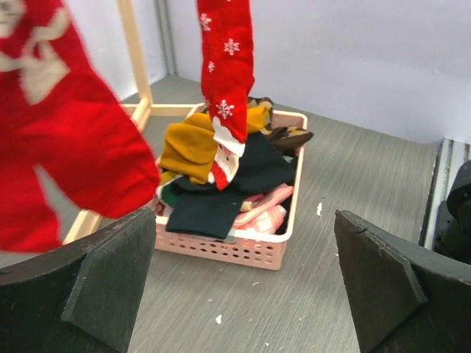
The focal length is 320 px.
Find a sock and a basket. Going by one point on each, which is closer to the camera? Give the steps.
Sock: at (227, 76), depth ≈ 32.1 cm
Basket: at (253, 249), depth ≈ 39.7 cm
Compare the depths: 32.1 < 39.7
Closer: sock
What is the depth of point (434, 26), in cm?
56.4
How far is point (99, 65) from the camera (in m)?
0.728
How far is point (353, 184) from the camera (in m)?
0.558
